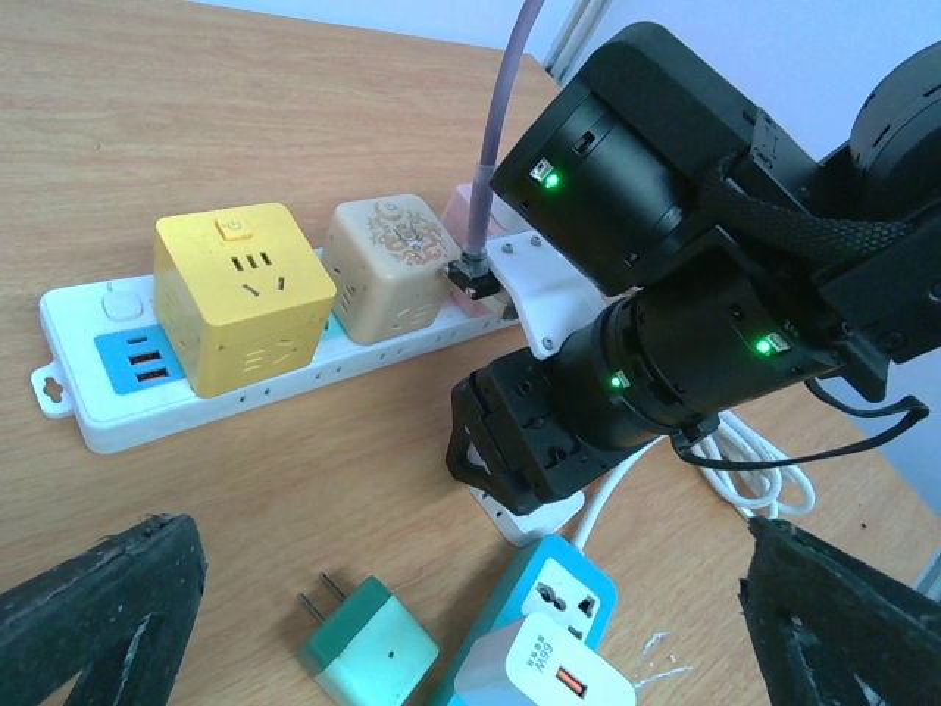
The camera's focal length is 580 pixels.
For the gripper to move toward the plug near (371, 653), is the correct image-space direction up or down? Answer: down
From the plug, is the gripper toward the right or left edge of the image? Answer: right
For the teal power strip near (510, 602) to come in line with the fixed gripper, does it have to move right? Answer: no
